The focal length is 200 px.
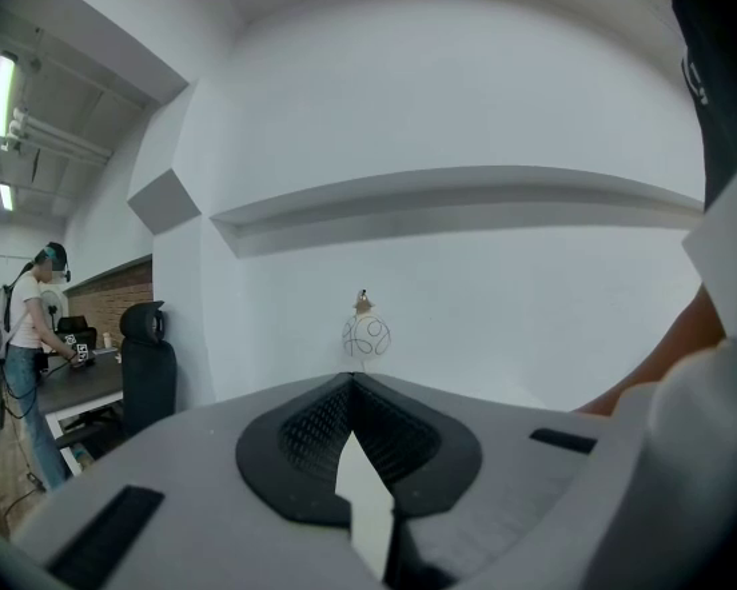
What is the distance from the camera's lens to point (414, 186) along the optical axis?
1.949ft

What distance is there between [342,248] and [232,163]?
1.806ft

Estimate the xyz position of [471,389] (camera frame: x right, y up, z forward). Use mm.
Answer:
(381, -349, 678)

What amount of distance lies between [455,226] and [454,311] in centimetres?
29.2

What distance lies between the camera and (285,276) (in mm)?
740

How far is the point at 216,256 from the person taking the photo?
25.63 inches

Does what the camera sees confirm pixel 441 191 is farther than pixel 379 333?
Yes

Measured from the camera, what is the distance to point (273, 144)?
0.55 meters

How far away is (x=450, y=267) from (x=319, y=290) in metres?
0.47

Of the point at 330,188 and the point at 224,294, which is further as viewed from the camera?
the point at 224,294

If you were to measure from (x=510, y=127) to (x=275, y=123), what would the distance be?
0.81m

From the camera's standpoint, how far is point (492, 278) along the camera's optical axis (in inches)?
25.21

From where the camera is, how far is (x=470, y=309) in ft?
2.16

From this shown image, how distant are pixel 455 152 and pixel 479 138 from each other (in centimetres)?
10.4

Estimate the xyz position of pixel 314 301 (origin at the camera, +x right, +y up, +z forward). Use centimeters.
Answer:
(-20.0, -2.4, 73.0)

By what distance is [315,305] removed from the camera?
73.1cm

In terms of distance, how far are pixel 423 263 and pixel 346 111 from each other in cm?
58.1

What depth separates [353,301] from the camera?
710mm

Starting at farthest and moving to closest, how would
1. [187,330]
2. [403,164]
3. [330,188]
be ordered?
[187,330], [330,188], [403,164]

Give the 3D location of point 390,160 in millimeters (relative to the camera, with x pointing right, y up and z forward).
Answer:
(69, 381, 502)

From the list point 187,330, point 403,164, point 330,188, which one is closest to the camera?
point 403,164

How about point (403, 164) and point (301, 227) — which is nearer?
point (403, 164)

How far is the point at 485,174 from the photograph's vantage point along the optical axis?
1.701 ft
